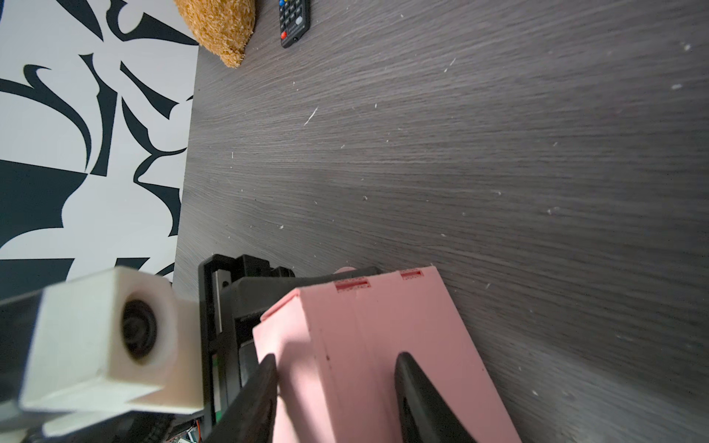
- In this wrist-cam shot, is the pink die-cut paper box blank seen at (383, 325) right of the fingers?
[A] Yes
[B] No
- [A]
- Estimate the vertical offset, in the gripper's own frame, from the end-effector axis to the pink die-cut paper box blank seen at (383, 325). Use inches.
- 0.3 inches up.
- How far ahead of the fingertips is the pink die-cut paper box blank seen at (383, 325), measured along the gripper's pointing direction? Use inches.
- 0.4 inches.
